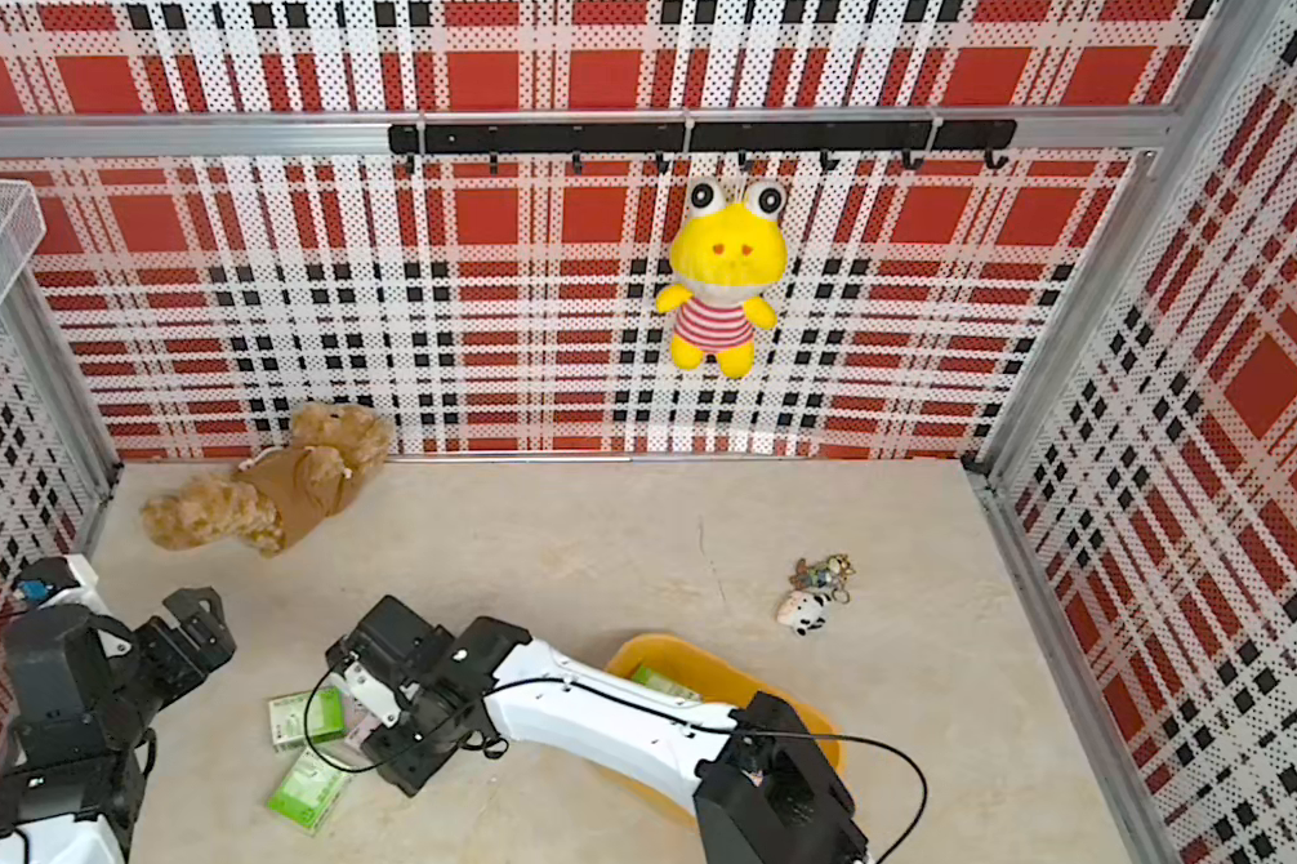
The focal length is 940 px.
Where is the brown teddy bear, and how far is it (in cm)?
(330, 451), 106.9 cm
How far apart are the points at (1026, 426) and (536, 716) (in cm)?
86.1
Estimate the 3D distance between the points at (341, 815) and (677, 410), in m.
0.674
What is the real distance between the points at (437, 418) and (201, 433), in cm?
31.7
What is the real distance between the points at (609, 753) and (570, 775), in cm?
33.3
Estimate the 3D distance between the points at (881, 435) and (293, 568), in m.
0.782
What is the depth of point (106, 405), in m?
1.212
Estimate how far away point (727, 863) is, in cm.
59.0
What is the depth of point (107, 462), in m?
1.252
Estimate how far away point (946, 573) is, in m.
1.124
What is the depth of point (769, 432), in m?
1.270
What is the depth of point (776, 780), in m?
0.627
